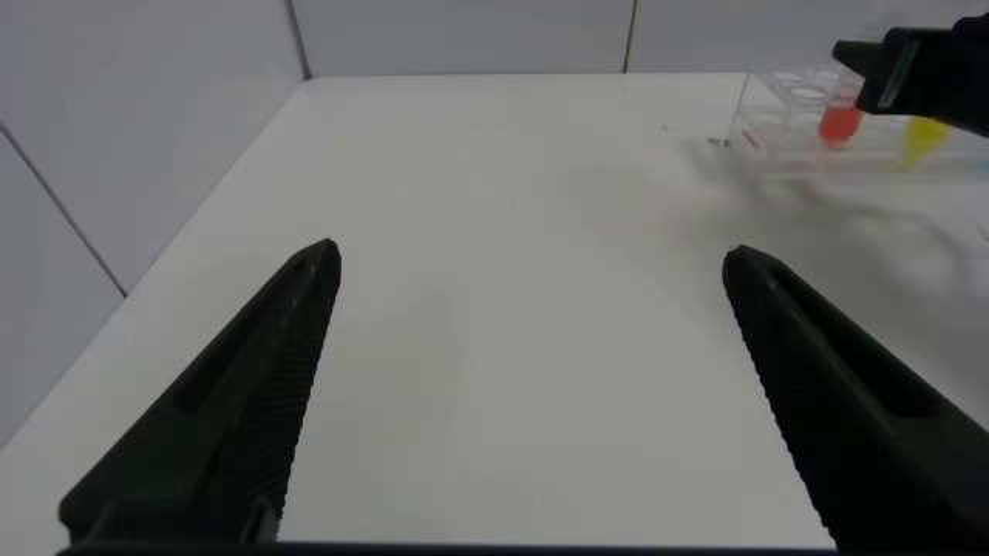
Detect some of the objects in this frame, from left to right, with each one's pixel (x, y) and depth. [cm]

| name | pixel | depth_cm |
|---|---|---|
| red plastic object | [838, 124] | 40.7 |
| yellow plastic object | [923, 136] | 40.6 |

